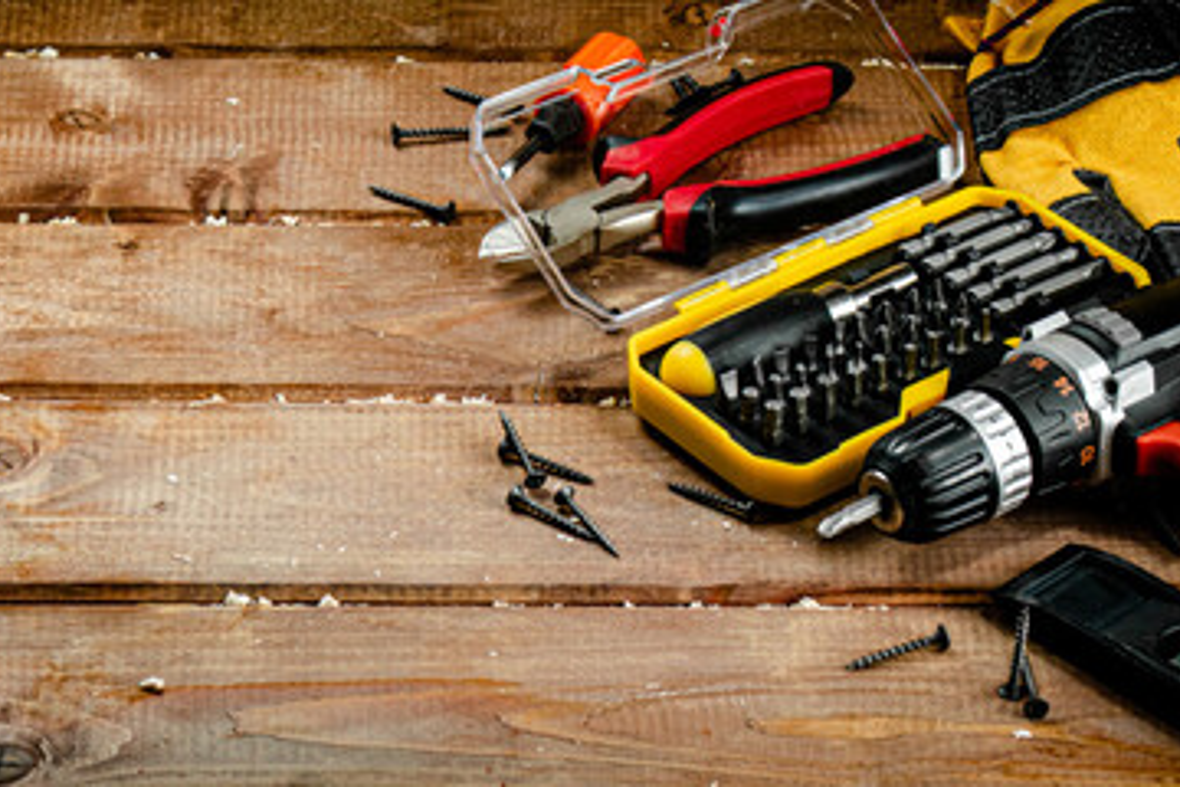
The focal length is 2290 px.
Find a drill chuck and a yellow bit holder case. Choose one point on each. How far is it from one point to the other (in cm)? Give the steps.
Drill chuck: at (948, 470), depth ≈ 66.2 cm
Yellow bit holder case: at (804, 273), depth ≈ 75.4 cm
Difference in the image plane ≈ 6.7 cm
Depth difference = 75.4 - 66.2 = 9.2 cm
Total distance = √(difference in the image plane² + depth difference²) = √(6.7² + 9.2²) = 11.4 cm
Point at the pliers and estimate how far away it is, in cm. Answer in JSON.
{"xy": [722, 201], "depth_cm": 76.4}
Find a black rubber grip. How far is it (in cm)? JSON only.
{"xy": [807, 198], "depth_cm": 77.2}
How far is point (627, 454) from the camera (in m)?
0.72
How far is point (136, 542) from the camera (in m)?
0.70
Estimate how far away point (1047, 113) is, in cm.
80.8
